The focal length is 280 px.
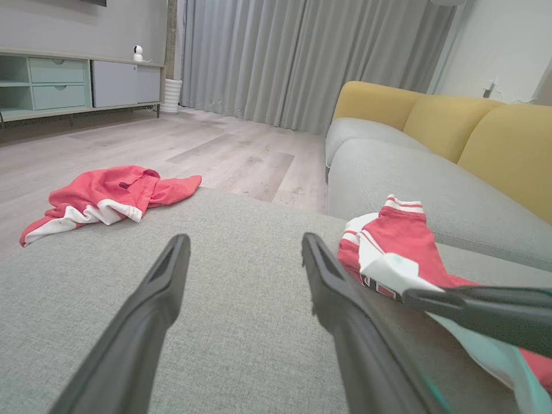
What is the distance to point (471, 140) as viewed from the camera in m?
1.525

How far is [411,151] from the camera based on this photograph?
1403mm

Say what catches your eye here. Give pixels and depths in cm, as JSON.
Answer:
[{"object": "garment", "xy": [397, 236], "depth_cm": 30.4}]

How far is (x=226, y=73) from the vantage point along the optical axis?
3.651m

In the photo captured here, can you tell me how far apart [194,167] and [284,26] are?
2.592 meters

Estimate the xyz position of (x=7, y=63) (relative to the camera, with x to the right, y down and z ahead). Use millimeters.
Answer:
(-1486, -807, 1388)

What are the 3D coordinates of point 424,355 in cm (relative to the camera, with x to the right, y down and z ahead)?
(12.5, 12.6, 24.4)

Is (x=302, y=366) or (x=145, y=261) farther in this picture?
(x=145, y=261)

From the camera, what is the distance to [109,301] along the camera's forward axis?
0.229m

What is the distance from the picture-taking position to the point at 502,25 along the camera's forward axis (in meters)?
2.129

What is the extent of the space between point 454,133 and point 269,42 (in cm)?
260.5

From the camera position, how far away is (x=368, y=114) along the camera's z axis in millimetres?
2744

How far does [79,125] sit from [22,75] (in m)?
0.656

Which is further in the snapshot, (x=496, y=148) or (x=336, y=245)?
(x=496, y=148)

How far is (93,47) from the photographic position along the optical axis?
2204 millimetres

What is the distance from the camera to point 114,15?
233.0 cm

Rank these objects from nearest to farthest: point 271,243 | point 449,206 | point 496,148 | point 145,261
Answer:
point 145,261 → point 271,243 → point 449,206 → point 496,148

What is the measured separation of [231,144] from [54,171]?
4.563 feet
